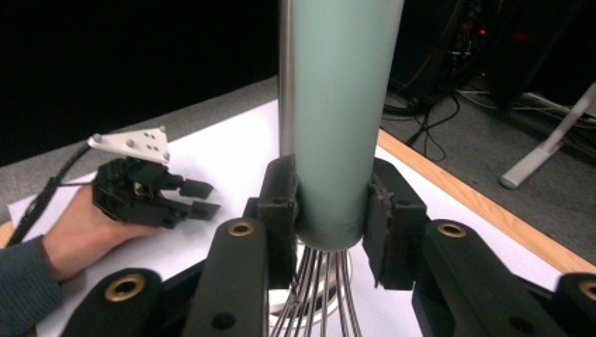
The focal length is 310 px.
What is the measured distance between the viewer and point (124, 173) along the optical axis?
31.0 centimetres

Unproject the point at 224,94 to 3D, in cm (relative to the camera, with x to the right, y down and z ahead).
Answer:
(-40.0, -40.1, 166.9)

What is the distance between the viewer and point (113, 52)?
3.989 feet

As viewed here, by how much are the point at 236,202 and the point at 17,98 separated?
1.202 meters

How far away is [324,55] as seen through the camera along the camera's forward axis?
67 mm

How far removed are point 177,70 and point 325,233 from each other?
152.2 cm

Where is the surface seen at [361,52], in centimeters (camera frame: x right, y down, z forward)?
(1.4, -2.5, 6.6)

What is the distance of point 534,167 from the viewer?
1.375 meters

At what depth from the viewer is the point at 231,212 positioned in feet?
1.377

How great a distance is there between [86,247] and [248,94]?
1460mm

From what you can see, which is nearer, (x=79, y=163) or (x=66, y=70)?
(x=66, y=70)

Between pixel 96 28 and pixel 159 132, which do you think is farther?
pixel 96 28

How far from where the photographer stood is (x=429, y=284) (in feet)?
0.226

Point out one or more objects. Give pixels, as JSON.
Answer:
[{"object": "wires", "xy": [316, 295]}]

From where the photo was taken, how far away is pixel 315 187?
0.086 metres

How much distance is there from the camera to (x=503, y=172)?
1399 mm

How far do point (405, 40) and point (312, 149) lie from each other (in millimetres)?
1657

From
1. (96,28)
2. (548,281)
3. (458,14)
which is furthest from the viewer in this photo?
(458,14)
